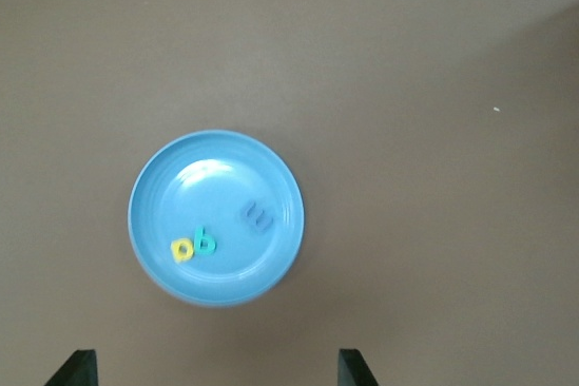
jaw tips to the blue plate seen at (220, 173) forward along the tool axis ... 12 inches
up/down move to align with the blue plate seen at (220, 173) (tool frame) ... Up 3 inches
